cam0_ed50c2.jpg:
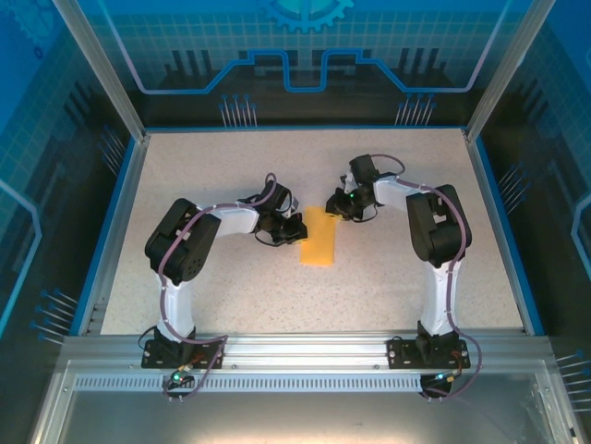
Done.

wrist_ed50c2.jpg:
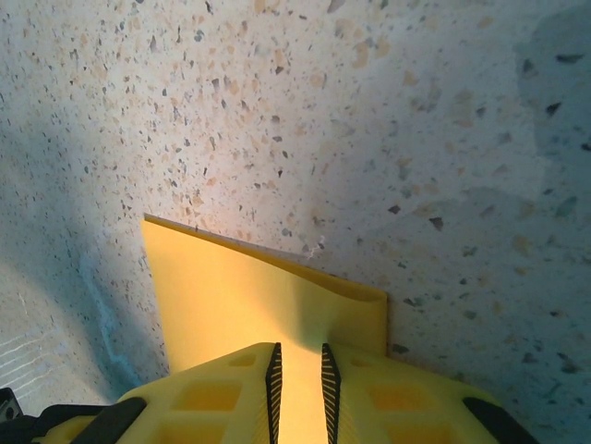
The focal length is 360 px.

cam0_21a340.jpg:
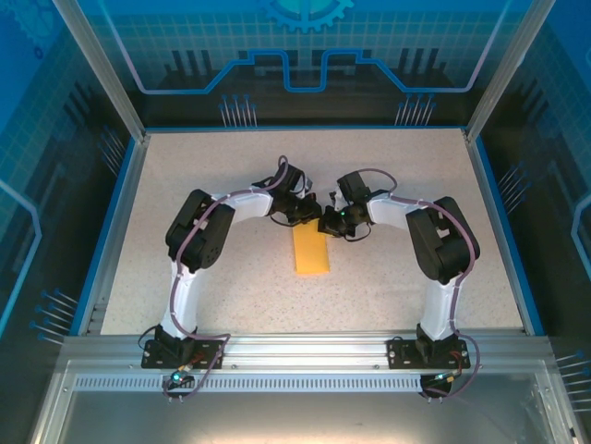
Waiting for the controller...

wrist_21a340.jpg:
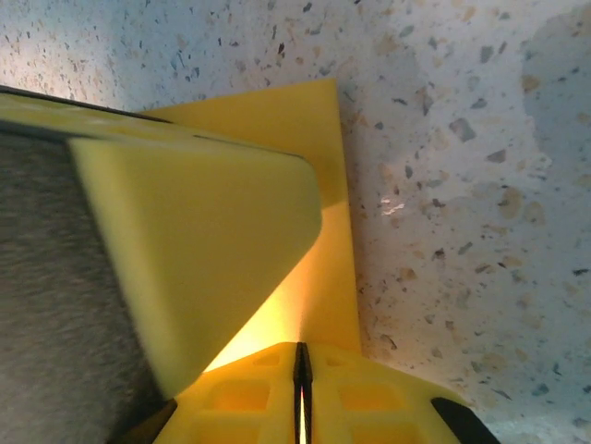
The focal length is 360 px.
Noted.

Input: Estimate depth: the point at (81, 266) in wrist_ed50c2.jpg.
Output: The image puts the point at (81, 266) in wrist_ed50c2.jpg at a depth of 183 millimeters.
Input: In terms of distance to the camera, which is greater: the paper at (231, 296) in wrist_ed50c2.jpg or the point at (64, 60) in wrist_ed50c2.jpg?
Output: Depth comparison of the paper at (231, 296) in wrist_ed50c2.jpg and the point at (64, 60) in wrist_ed50c2.jpg: the farther is the point at (64, 60) in wrist_ed50c2.jpg.
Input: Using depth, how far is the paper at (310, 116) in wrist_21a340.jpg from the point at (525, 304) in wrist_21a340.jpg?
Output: Straight-line distance, the paper at (310, 116) in wrist_21a340.jpg to the point at (525, 304) in wrist_21a340.jpg: 57 millimeters.
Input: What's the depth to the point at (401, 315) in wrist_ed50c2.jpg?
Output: Looking through the camera, the point at (401, 315) in wrist_ed50c2.jpg is about 78 millimeters away.
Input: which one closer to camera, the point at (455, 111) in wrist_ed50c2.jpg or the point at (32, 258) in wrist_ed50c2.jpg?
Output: For the point at (455, 111) in wrist_ed50c2.jpg versus the point at (32, 258) in wrist_ed50c2.jpg, closer to the camera is the point at (455, 111) in wrist_ed50c2.jpg.
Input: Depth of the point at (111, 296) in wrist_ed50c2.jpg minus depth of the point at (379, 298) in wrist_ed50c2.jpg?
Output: The depth gap between the point at (379, 298) in wrist_ed50c2.jpg and the farther point at (111, 296) in wrist_ed50c2.jpg is 91 millimeters.
